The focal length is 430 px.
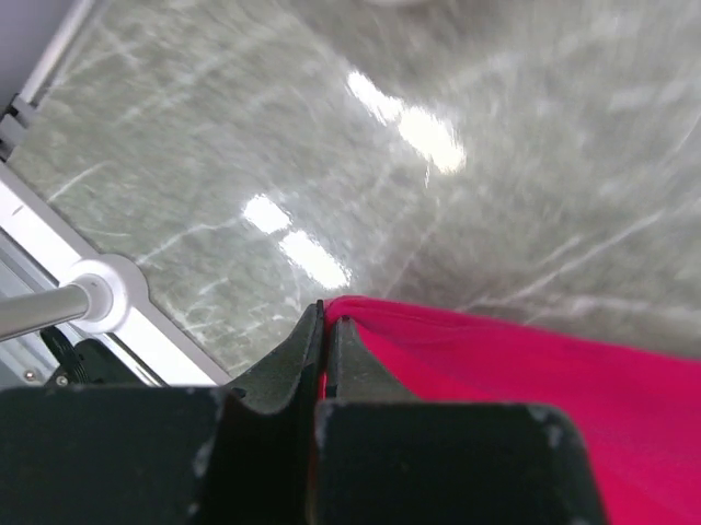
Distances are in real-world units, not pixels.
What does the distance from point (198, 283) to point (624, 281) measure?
302mm

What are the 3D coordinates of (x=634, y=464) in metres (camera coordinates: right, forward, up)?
(0.166, 0.246, -0.116)

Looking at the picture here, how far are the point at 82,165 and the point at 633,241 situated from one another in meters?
0.400

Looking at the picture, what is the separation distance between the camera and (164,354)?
321 mm

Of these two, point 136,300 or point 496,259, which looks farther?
point 136,300

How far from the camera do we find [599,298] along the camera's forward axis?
28.6 centimetres

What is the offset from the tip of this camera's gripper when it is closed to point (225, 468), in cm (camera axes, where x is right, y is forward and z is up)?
(-0.6, -11.0, -0.1)

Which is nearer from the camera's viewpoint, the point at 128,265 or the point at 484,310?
the point at 484,310

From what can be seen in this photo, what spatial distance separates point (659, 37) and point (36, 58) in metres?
0.448

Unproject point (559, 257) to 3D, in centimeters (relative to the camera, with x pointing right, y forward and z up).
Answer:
(14.1, 28.6, 0.5)

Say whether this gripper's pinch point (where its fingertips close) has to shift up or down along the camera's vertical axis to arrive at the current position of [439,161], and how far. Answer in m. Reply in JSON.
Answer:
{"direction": "up", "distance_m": 0.088}

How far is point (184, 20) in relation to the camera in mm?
300

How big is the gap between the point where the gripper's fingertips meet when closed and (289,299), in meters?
0.174

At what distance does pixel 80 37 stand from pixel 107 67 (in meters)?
0.031

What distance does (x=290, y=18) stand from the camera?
0.289 m

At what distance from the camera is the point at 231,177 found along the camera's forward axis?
0.312m

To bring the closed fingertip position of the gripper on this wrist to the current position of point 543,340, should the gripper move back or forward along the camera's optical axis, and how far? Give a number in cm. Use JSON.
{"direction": "forward", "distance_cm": 10.0}

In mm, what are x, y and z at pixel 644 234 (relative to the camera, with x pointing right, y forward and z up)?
(192, 276, 20)

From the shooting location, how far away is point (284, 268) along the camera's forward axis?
1.037 feet

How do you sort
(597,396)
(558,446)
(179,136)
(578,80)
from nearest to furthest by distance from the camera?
(558,446) → (597,396) → (578,80) → (179,136)

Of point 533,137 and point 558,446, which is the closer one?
point 558,446

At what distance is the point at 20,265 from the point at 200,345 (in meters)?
0.164

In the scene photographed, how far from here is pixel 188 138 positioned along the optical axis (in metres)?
0.312

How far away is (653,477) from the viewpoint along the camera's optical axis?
24.6 centimetres

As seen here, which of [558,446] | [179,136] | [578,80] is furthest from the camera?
[179,136]

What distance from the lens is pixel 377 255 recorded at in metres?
0.304

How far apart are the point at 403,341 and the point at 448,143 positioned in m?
0.137
